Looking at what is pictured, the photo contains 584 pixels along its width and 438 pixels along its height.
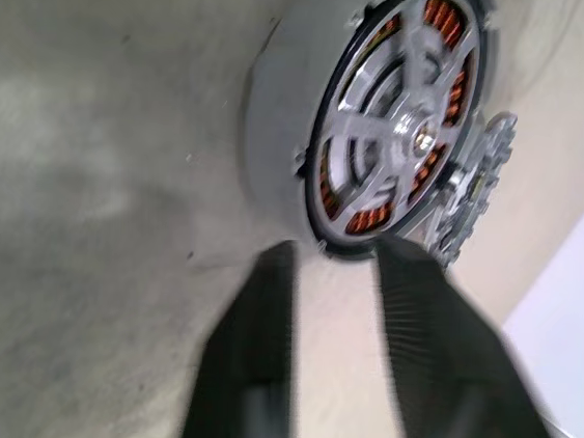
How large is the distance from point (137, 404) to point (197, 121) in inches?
3.51

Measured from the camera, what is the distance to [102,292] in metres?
0.105

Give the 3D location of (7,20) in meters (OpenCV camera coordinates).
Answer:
(-0.049, -0.034, 0.070)

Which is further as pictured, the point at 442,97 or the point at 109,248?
the point at 442,97

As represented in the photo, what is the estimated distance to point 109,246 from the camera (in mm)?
102

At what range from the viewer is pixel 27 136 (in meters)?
0.080

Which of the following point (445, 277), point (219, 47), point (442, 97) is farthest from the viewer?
point (442, 97)

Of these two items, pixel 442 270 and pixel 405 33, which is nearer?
pixel 442 270

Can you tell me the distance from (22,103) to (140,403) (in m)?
0.095

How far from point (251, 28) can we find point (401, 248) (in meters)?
0.065

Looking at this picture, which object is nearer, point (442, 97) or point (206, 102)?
point (206, 102)

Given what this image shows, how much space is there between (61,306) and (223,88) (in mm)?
67

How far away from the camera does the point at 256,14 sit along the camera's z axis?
0.330 feet

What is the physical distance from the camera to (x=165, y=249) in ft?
0.373

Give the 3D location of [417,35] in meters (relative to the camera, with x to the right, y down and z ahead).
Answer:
(0.034, -0.050, 0.109)

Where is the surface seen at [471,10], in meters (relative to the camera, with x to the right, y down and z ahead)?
(0.056, -0.065, 0.124)

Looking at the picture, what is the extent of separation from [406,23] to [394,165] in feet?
0.141

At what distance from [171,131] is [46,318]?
0.176ft

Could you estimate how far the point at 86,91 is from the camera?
84mm

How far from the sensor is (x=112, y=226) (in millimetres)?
100

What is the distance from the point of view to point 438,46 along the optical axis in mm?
120

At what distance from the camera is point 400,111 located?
118 millimetres

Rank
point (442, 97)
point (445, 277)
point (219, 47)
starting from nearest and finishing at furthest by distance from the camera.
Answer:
point (445, 277), point (219, 47), point (442, 97)
